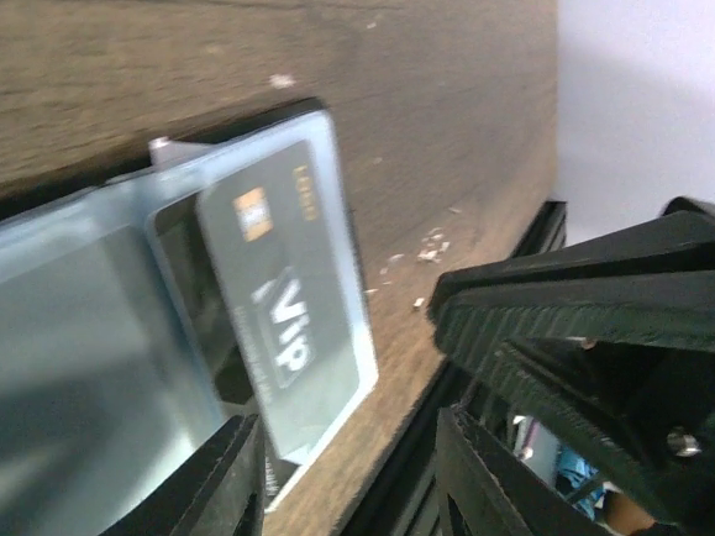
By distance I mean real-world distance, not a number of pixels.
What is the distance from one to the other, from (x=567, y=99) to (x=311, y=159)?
20.93 inches

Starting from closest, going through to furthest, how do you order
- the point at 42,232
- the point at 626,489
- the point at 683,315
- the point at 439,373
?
1. the point at 42,232
2. the point at 683,315
3. the point at 626,489
4. the point at 439,373

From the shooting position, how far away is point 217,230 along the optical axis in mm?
105

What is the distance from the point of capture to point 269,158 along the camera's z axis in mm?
117

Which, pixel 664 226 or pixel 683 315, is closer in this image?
pixel 683 315

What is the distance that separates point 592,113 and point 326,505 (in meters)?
0.546

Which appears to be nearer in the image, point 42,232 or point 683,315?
point 42,232

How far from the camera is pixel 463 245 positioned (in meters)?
0.288

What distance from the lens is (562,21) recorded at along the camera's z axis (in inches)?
21.08

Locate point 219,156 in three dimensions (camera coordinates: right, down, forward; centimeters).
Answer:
(-3.0, -2.4, 10.4)

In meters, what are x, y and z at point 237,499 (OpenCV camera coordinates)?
(-0.019, 0.037, 0.077)

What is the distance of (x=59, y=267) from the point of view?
0.079 m

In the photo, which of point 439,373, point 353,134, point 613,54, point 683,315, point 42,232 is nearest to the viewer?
point 42,232

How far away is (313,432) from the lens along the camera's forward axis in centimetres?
14.4

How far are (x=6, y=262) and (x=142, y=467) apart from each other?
4.8cm

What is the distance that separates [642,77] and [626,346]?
1.656 ft

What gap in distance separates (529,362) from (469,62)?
0.684 ft

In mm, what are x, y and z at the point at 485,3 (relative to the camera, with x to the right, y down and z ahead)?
(79, -162, 295)

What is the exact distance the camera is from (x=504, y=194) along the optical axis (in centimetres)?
36.3

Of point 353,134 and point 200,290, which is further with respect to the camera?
point 353,134

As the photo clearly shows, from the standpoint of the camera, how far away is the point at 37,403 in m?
0.077

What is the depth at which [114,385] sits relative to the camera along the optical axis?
8.8cm

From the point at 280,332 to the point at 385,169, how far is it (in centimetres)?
9.6
